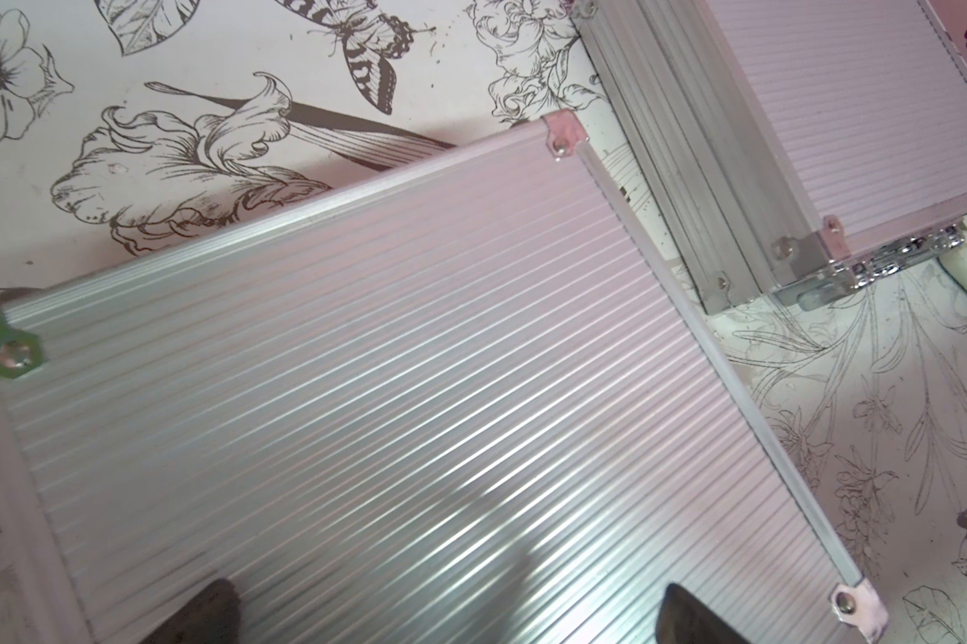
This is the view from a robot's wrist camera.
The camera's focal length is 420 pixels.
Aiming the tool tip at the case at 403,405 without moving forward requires 1 in left and 1 in up.
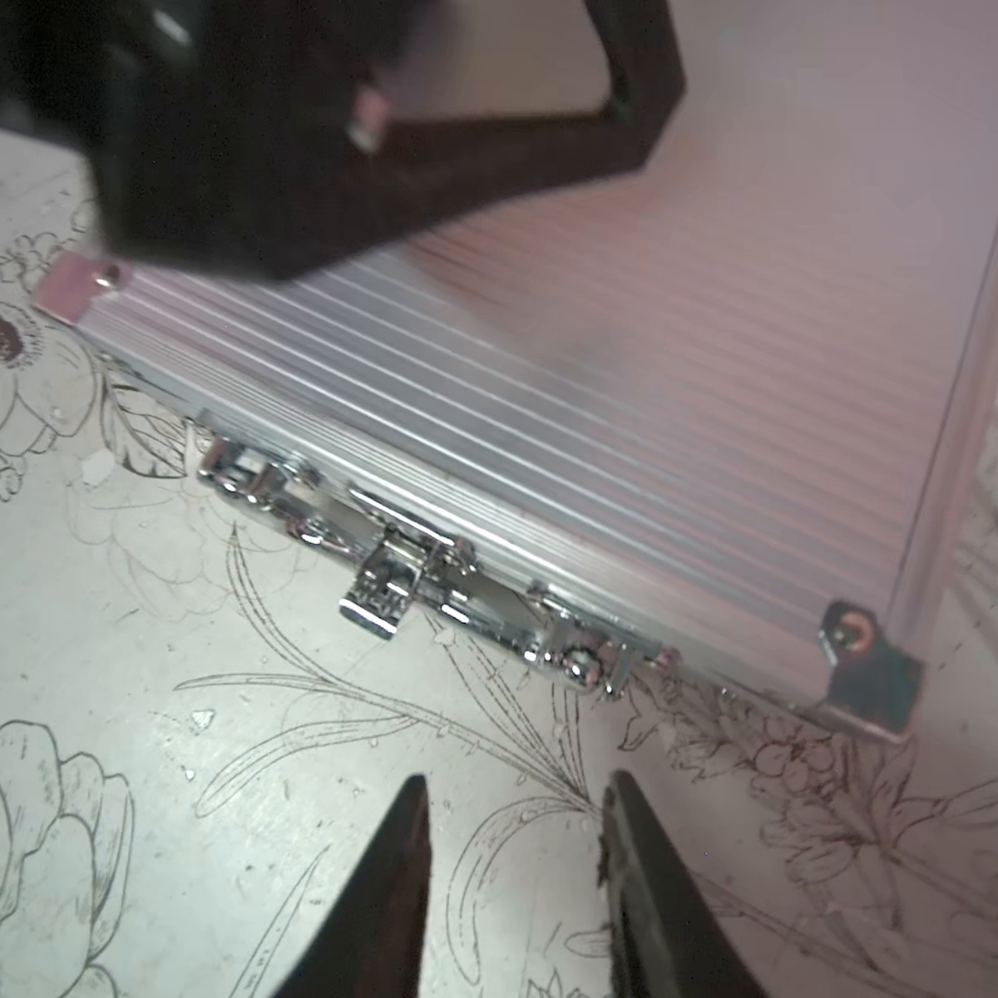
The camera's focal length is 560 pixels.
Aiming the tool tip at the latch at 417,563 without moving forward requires 1 in left and 1 in up.
